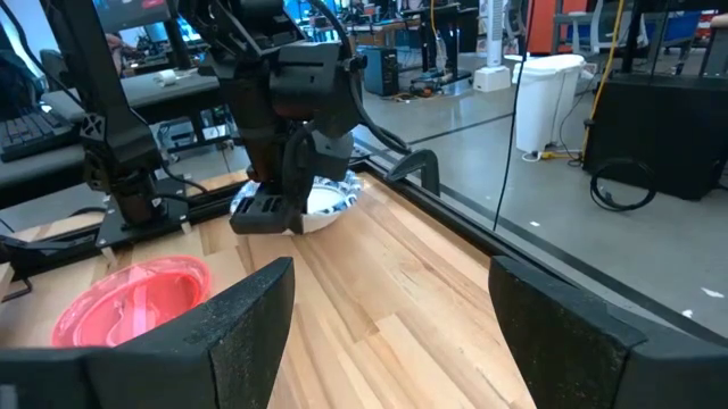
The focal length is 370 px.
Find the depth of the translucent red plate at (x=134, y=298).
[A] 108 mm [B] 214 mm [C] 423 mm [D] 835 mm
C
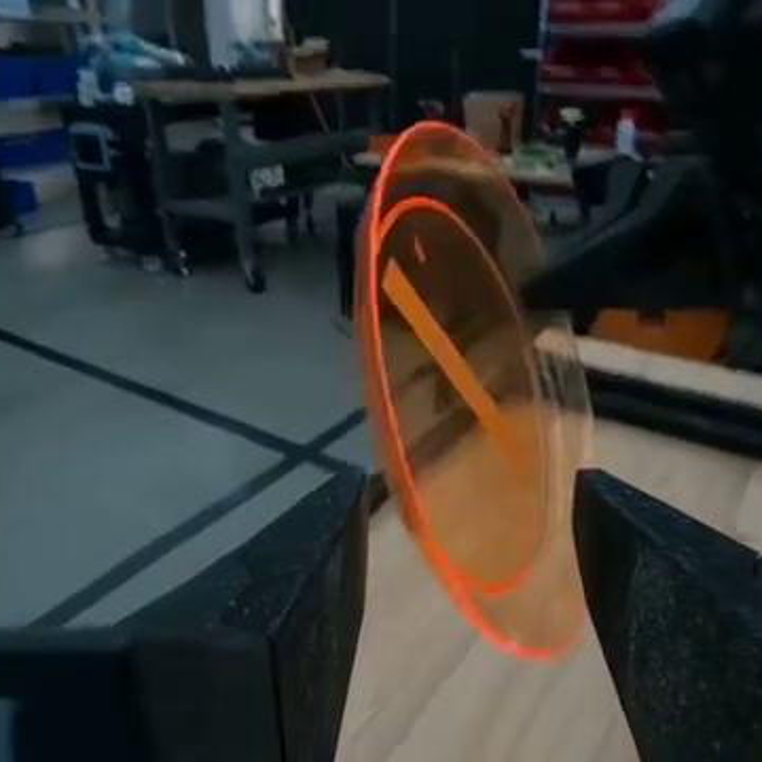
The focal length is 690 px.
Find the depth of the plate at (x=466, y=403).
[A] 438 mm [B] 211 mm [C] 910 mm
B
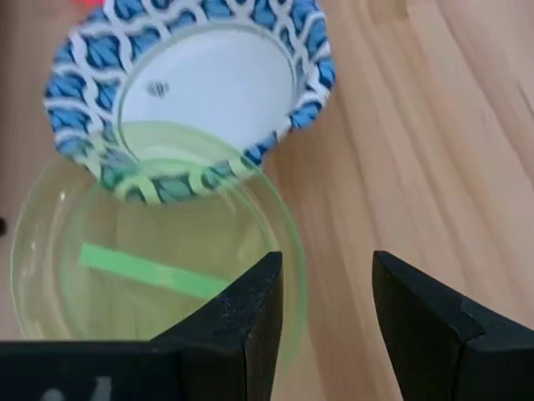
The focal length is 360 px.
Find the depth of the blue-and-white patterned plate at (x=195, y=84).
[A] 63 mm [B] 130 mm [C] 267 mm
C
